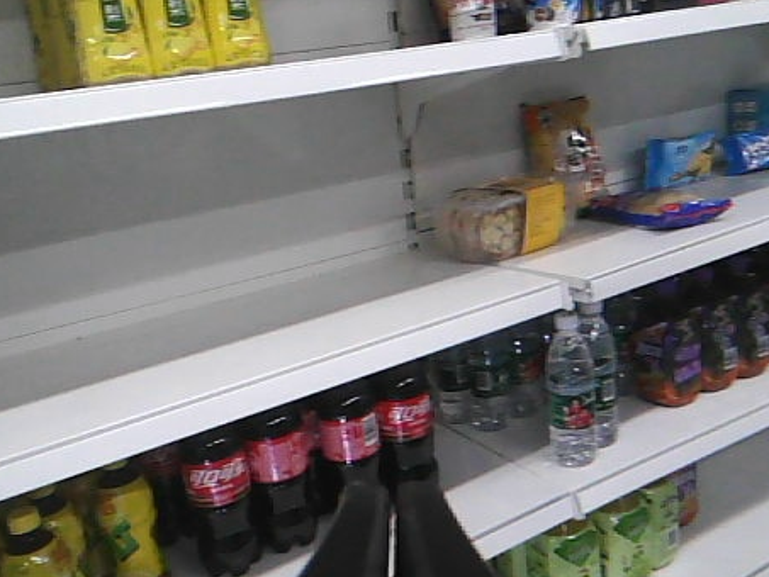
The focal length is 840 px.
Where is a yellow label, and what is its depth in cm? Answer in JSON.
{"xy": [175, 28], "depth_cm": 80.9}
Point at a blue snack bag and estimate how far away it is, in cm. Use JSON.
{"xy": [678, 163], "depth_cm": 146.4}
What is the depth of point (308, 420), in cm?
106.8
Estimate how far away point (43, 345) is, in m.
1.04
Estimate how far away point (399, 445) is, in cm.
109.5
